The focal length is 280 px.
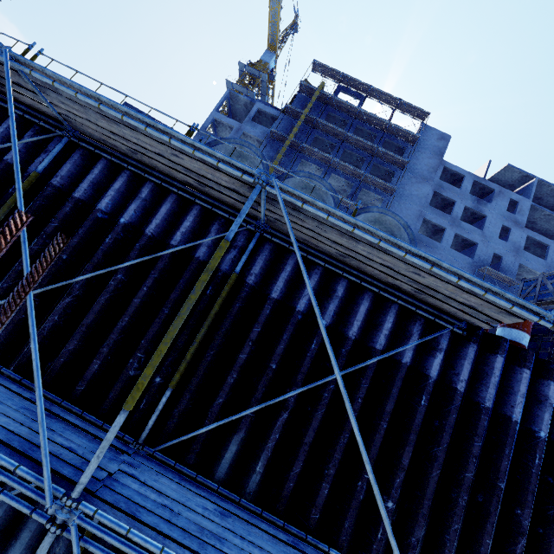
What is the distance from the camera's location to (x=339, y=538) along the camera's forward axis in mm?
4008

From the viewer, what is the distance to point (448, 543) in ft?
13.4

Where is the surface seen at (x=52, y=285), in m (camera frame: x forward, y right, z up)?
(4.65, -3.77, -0.14)

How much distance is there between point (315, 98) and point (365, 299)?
3532 cm

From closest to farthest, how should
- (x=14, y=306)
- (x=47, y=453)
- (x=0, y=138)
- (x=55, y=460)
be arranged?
(x=14, y=306) → (x=47, y=453) → (x=55, y=460) → (x=0, y=138)

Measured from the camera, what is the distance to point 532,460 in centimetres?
447

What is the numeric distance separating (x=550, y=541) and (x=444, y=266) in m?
4.71

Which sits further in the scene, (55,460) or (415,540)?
(415,540)

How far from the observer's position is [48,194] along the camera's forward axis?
499cm

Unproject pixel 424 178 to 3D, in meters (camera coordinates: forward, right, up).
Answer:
(33.84, 18.03, 12.00)

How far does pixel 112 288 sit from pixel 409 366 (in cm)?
519

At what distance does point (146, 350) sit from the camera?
4.47 meters

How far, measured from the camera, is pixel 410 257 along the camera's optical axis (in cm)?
339

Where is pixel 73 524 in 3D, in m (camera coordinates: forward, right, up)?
(2.48, -1.82, -2.21)

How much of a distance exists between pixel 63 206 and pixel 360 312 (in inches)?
220

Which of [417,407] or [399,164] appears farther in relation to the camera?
[399,164]

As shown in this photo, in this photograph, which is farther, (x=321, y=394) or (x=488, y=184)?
(x=488, y=184)

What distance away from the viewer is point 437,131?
117 ft

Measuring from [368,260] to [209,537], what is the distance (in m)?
4.01

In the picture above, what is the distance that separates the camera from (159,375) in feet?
14.3

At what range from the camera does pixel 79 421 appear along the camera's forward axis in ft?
12.8

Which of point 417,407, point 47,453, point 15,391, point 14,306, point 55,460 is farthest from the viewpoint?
point 417,407

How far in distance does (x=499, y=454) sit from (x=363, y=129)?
1511 inches
